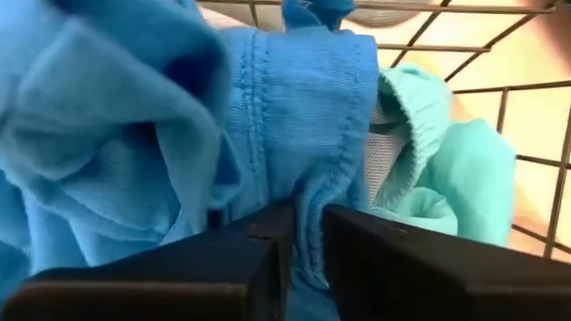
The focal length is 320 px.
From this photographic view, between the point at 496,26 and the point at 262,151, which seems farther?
the point at 496,26

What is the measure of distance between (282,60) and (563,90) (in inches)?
5.66

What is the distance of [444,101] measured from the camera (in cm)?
10.7

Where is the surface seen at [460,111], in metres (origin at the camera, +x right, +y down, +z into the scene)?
(0.084, -0.024, 0.157)

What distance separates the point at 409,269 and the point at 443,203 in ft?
0.207

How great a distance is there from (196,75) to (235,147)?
2.1 centimetres

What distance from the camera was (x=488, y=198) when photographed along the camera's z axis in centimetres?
10.3

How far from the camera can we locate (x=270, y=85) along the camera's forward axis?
86 millimetres

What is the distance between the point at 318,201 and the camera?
0.091 meters

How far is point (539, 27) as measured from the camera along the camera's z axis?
0.487ft

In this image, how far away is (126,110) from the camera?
0.073 m

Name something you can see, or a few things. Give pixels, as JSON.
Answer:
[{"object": "bright cyan cloth", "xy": [154, 128]}]

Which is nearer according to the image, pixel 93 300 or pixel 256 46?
pixel 93 300

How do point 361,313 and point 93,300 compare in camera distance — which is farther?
point 361,313

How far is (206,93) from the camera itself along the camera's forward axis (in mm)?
81

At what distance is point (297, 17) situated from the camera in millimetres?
100

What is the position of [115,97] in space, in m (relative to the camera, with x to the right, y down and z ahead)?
(-0.038, -0.014, 0.070)

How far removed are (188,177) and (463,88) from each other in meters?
0.138
